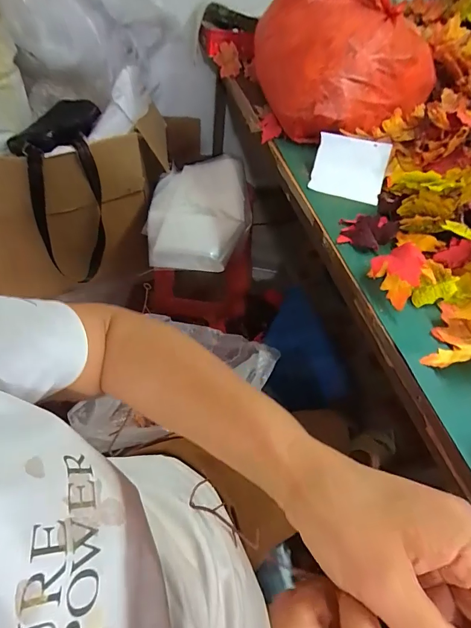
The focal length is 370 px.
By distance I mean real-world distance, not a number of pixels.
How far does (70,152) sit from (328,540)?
3.398ft

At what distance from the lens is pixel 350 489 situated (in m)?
0.17

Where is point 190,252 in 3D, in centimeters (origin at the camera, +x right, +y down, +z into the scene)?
(-12.6, -17.3, 103.3)

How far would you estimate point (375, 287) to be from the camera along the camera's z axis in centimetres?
59.3

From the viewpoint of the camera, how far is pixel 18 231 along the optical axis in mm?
1120

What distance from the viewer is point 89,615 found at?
218 mm

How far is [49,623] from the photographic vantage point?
7.89 inches

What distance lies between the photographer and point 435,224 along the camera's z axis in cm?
62.5

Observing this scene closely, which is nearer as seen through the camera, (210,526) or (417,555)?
(417,555)

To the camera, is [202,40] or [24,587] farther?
[202,40]

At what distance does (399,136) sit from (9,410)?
2.809 ft

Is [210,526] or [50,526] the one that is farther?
[210,526]

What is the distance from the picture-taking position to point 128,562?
250mm

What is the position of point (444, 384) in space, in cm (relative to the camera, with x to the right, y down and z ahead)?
(26.6, 8.9, 48.6)

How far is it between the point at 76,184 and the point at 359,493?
3.484 feet

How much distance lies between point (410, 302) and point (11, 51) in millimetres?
1114

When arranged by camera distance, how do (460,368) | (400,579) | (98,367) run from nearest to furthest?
(400,579) < (98,367) < (460,368)

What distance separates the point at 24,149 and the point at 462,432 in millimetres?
1047

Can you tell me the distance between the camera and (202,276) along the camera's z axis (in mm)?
1408

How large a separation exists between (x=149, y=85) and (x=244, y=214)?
1.783 ft

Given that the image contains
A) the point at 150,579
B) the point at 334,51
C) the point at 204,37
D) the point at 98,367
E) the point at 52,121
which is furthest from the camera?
the point at 204,37

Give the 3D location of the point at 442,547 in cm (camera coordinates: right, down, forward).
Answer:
(8.9, 10.0, 16.6)

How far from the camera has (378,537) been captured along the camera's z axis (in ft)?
0.53
